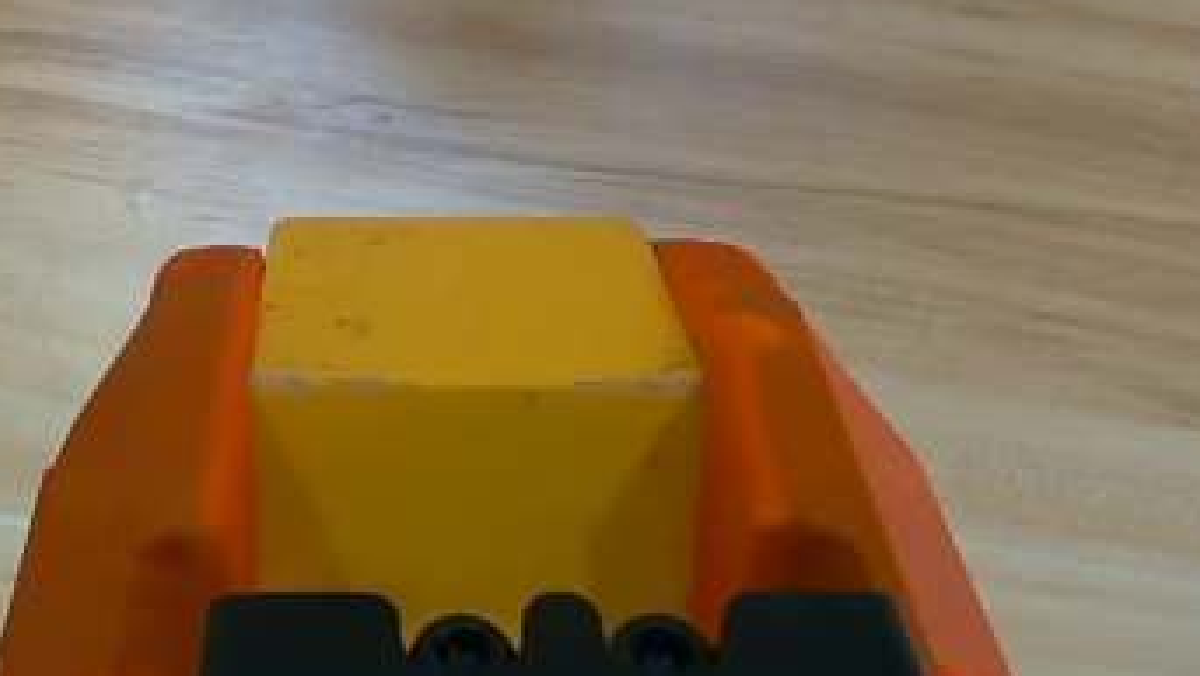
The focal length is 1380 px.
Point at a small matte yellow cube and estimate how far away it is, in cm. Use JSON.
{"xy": [470, 383], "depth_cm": 11.7}
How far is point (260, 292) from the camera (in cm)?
13.2
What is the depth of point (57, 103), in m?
0.262
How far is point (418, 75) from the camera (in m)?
0.259
